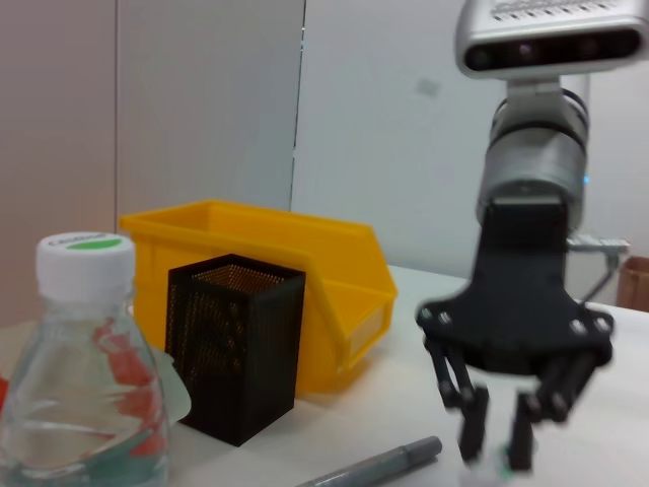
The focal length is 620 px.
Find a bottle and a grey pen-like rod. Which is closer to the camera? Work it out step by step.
Bottle: at (80, 392), depth ≈ 20.2 cm
Grey pen-like rod: at (374, 467), depth ≈ 39.2 cm
Depths: 20.2 < 39.2
Closer to the camera: bottle
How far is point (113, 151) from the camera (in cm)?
60.7
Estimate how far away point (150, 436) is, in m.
0.223
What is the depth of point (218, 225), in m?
0.642
